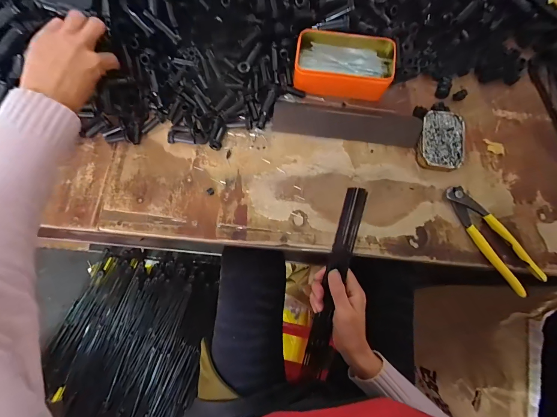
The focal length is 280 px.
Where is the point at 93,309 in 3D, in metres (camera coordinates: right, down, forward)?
(-0.658, 0.359, 1.008)

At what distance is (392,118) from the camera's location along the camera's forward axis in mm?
421

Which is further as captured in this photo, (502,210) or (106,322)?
(106,322)

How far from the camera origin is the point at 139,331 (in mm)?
943

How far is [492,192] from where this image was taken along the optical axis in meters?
0.417

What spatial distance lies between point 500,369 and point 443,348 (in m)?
0.126

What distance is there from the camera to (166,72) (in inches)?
16.77

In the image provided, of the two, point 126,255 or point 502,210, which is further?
point 126,255

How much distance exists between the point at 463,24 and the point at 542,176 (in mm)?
267

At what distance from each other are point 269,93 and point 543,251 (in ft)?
1.470

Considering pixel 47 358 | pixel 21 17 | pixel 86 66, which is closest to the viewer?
pixel 86 66

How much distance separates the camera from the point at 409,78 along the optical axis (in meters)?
0.447

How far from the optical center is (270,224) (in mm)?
406

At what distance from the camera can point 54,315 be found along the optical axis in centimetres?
100.4

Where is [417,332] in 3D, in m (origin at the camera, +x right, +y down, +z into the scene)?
(0.337, 0.302, 0.689)

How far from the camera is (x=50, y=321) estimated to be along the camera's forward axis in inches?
38.92

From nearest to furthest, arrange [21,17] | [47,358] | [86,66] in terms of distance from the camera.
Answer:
[86,66]
[21,17]
[47,358]

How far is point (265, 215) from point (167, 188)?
14.7 cm

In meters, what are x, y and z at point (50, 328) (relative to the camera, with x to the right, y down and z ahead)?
(-0.790, 0.414, 0.982)

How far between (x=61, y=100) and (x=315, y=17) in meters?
0.362

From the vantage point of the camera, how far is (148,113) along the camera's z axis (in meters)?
0.428

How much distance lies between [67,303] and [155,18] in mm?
1052
